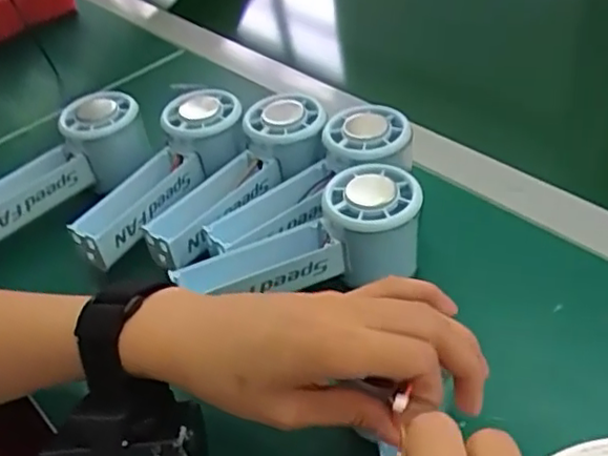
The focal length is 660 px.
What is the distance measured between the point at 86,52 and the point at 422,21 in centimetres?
52.3

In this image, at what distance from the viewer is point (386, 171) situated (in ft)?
1.288

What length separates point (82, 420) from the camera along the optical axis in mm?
292

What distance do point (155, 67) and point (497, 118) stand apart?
0.636 metres

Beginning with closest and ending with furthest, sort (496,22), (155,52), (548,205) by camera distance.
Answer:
(548,205) < (155,52) < (496,22)

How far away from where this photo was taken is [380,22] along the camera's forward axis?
1.060 metres

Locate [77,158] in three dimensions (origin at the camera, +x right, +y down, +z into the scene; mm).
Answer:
(-162, -50, 477)

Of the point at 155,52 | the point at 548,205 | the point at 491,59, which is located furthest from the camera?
the point at 491,59

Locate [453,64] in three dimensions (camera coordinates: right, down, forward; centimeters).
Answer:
(23.4, -25.6, 104.1)

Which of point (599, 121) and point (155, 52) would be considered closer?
point (155, 52)

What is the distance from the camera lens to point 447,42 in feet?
3.264

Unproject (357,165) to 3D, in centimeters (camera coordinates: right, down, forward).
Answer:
(3.3, -3.8, 40.4)

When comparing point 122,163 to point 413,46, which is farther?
point 413,46

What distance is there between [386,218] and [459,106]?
81.7 cm

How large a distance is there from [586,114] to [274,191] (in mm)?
673

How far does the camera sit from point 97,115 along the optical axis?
482 mm

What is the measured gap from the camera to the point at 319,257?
38.2cm

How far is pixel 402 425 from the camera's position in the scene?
0.857ft

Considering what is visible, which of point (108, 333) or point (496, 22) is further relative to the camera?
point (496, 22)

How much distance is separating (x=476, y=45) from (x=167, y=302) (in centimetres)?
79.0

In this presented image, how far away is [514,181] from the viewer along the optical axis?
18.31 inches

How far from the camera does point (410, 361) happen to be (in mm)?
258

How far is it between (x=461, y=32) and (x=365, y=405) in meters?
0.789
